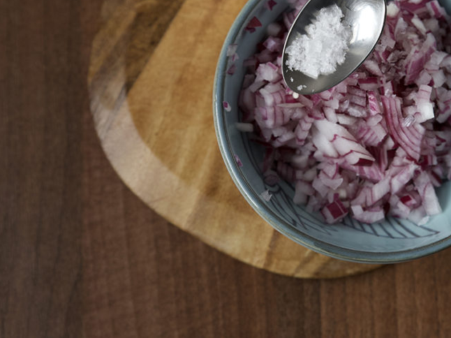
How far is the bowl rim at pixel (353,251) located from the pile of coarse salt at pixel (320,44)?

about 76 mm

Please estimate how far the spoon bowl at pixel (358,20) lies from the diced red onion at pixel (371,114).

about 36 mm

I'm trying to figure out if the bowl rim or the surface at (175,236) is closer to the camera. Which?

the bowl rim

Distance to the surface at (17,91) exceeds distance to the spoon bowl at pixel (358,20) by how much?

about 42 mm

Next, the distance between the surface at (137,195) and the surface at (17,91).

about 71 mm

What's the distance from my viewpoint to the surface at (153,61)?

about 302 mm

